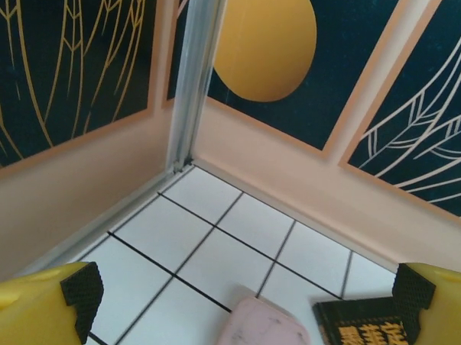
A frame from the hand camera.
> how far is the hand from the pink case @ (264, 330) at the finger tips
around 0.260 m
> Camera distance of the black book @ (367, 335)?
around 0.353 m
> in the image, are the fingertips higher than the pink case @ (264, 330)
yes
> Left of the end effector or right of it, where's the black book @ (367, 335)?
right
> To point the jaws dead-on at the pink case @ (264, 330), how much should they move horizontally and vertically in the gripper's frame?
right by 0.020 m, down by 0.220 m
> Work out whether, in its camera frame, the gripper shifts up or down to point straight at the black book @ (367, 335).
down
